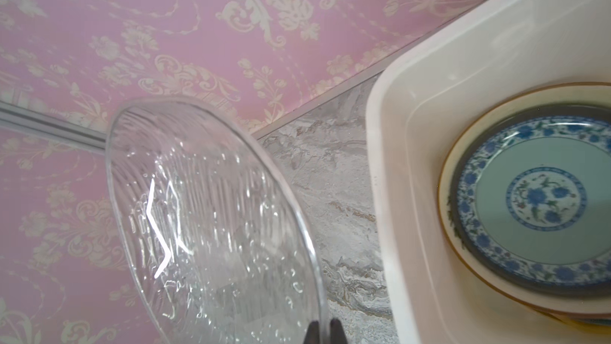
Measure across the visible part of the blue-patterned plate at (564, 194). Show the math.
Actual size ≈ 14.9 cm
Opposite edges: (564, 104), (564, 295)
Size in pixels = 295 - 104 = 191 px
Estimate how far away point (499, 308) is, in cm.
24.3
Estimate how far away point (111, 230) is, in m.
0.645
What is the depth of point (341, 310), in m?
0.392
